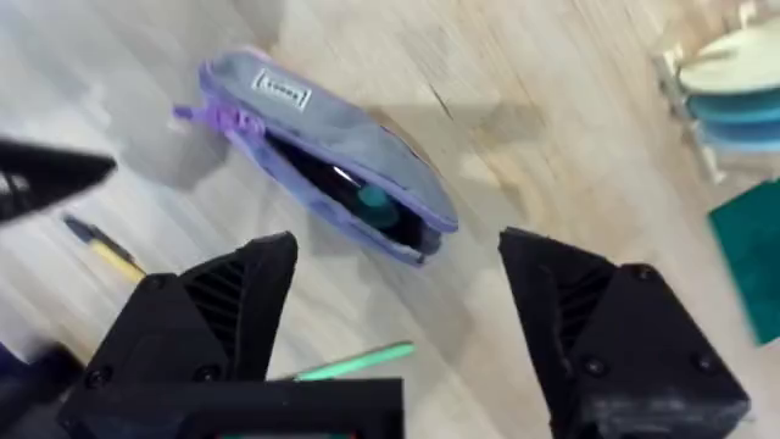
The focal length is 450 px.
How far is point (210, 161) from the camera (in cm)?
38.4
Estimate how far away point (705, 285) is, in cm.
44.0
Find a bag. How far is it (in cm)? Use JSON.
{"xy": [345, 165], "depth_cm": 29.9}
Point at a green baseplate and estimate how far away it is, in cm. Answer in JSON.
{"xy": [746, 220], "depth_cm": 42.5}
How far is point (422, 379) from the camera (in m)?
0.442
